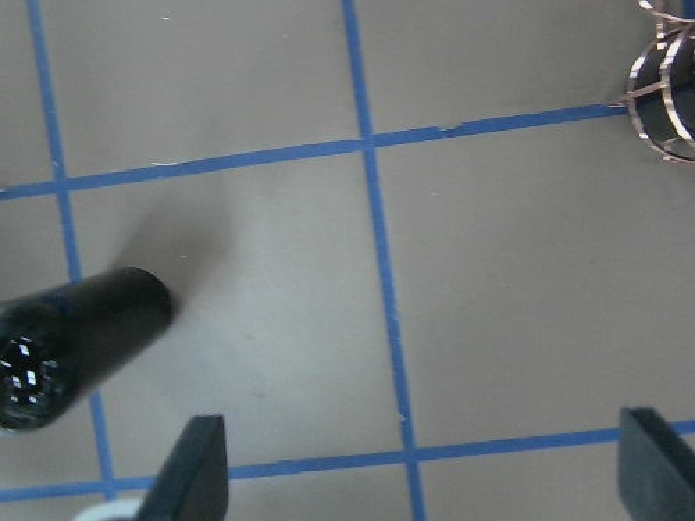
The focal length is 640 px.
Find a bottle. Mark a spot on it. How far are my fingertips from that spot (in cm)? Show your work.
Where the fingertips would meet: at (418, 425), depth ≈ 16.0 cm
Bottle: at (25, 357), depth ≈ 32.9 cm
Ahead = object depth - fingertip depth = 32.9 - 16.0 = 16.9 cm
Right of the fingertips ≈ -19.0 cm
Down from the fingertips ≈ 3.0 cm
Straight-line distance = √(ahead² + right² + down²) = √(16.9² + (-19.0)² + 3.0²) = 25.6 cm
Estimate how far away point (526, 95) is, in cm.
47.0
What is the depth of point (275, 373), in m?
0.49
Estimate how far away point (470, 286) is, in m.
0.48
